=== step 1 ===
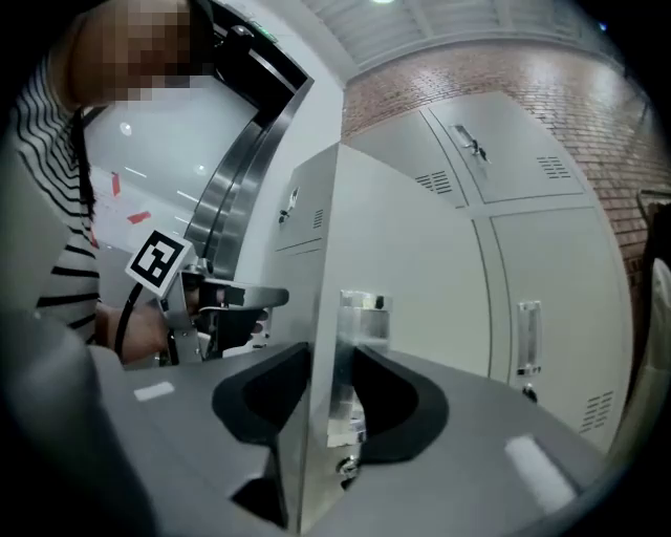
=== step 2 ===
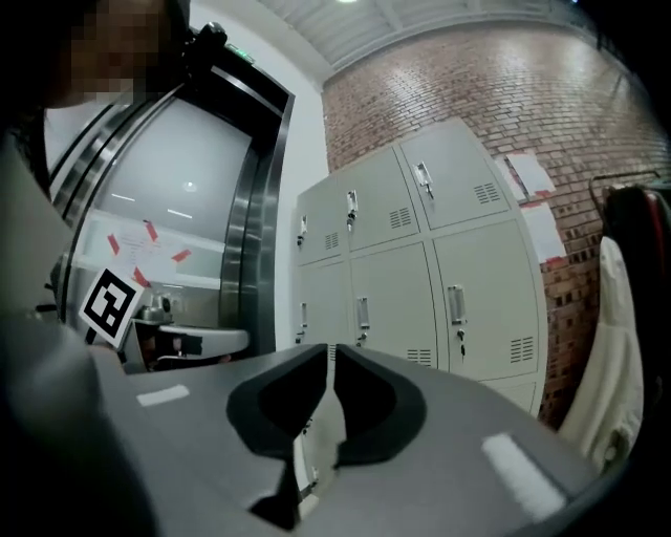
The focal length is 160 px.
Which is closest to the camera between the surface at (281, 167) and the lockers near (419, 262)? the lockers near (419, 262)
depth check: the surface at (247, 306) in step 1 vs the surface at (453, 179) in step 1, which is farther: the surface at (453, 179) in step 1
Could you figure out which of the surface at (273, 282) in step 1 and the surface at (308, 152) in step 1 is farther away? the surface at (308, 152) in step 1
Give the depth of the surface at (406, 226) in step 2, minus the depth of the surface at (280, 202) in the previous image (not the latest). -14.6 centimetres
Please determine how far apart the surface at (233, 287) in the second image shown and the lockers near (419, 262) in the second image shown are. 80.3 centimetres
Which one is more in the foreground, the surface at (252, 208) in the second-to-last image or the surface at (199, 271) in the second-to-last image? the surface at (199, 271) in the second-to-last image
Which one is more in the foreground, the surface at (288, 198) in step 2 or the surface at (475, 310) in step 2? the surface at (475, 310) in step 2
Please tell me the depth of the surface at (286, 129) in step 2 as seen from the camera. 93.7 centimetres
